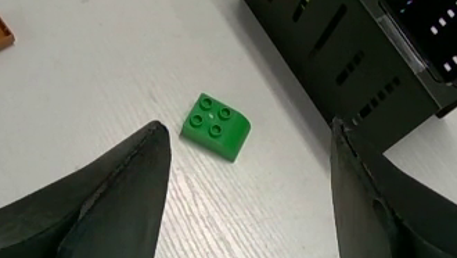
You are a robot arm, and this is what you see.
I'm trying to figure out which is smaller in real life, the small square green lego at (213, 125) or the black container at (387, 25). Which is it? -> small square green lego
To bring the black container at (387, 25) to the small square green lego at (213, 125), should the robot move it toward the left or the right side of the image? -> left
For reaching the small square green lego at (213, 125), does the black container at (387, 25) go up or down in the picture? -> down
